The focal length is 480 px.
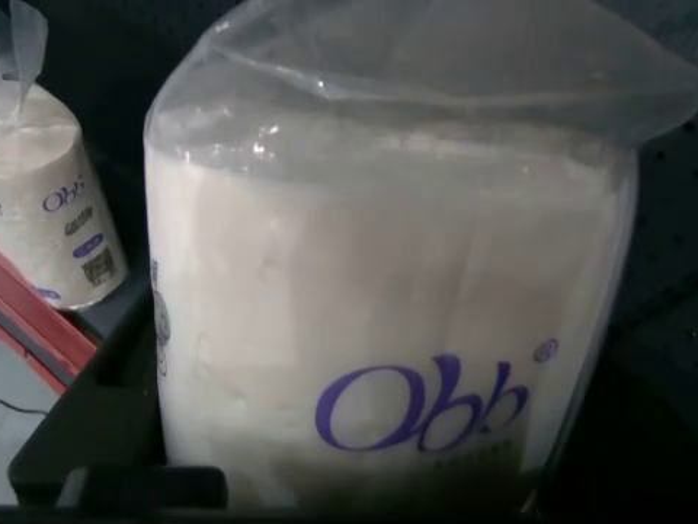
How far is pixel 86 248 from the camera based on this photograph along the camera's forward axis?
12.38 inches

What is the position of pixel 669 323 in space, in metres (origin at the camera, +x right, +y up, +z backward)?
(0.263, -0.051, -0.416)

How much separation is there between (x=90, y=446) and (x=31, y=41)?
0.863ft

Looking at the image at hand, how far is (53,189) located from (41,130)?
0.035 meters

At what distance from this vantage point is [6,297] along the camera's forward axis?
38.3 cm

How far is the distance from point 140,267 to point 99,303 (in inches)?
1.71

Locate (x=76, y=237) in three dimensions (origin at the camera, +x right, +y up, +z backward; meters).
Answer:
(-0.182, 0.016, -0.300)

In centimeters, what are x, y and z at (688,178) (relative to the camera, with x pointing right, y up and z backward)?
(23.0, 5.7, -34.4)

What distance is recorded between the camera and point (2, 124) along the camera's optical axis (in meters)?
0.236

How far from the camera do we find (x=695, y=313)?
0.400 metres

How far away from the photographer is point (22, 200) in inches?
10.00

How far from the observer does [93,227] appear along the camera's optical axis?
0.312 metres

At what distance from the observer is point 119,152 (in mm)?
467

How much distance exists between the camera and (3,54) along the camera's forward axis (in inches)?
11.41

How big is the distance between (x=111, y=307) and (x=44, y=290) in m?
0.052

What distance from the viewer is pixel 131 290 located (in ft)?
1.232
